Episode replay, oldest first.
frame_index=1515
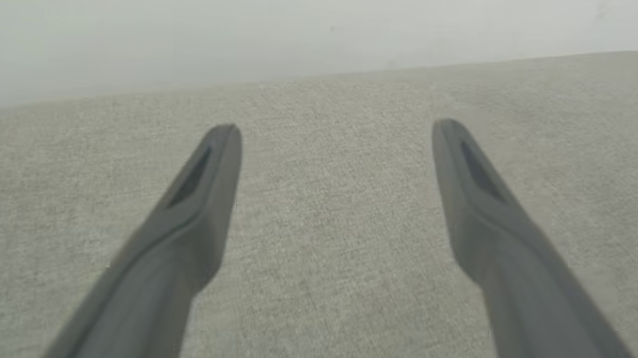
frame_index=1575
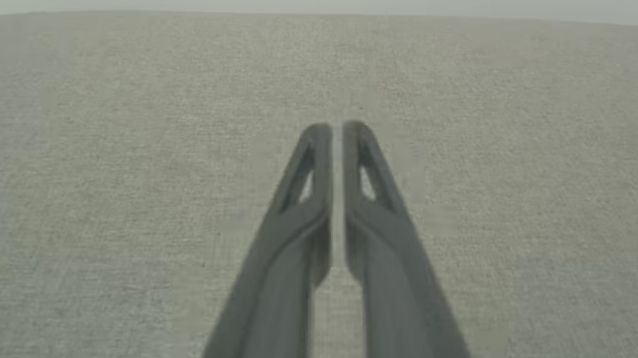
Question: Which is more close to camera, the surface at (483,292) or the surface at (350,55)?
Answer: The surface at (483,292)

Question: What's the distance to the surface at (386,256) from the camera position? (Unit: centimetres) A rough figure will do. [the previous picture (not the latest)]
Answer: Approximately 24 cm

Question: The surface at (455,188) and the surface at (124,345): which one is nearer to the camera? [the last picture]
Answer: The surface at (124,345)

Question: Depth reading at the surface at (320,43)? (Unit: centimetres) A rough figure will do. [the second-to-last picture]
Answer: Approximately 56 cm

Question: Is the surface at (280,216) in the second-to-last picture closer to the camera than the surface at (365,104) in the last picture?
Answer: Yes

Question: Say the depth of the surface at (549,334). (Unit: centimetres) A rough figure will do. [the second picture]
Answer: Approximately 22 cm

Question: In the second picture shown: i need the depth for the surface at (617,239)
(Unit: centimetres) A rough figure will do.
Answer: Approximately 25 cm

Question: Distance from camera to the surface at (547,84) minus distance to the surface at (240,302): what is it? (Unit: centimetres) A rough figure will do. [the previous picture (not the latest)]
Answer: Approximately 19 cm

